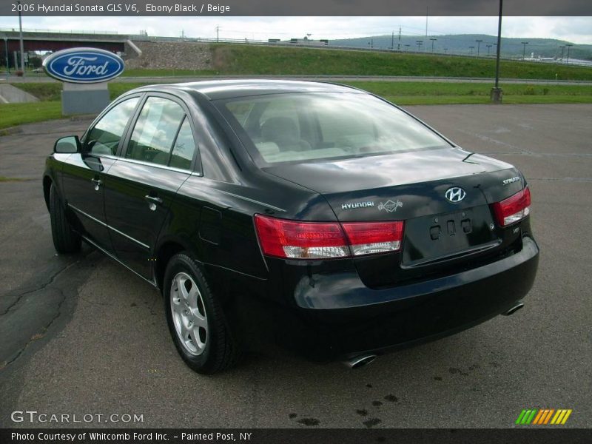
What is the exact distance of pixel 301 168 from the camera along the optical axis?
3.27 m

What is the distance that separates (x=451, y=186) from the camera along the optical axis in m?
3.10

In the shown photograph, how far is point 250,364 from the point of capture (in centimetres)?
364

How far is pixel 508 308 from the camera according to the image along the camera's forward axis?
11.1ft

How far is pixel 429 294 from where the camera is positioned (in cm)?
295

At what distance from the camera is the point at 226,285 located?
313 centimetres

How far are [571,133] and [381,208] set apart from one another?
50.5ft

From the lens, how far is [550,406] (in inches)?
124

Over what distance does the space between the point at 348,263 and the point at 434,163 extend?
3.09 ft

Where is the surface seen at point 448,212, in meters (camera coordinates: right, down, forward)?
(0.75, -0.05, 3.04)

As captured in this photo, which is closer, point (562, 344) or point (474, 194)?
point (474, 194)

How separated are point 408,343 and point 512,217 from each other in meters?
0.98

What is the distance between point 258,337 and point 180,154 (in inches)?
52.3

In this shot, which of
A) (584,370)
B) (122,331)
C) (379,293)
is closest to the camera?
(379,293)

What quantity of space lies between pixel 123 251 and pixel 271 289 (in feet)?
6.15

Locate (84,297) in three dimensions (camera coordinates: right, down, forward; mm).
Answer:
(-1662, 591, 4816)

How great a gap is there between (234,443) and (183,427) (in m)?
0.29

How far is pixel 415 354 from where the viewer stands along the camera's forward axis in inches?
148

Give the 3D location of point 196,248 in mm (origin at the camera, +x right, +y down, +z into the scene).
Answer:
(-540, 143, 3324)

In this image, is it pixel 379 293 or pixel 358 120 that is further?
pixel 358 120

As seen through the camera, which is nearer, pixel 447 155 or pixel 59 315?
pixel 447 155

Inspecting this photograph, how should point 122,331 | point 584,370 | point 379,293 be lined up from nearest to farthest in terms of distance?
point 379,293 → point 584,370 → point 122,331

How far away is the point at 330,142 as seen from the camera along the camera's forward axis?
3738mm
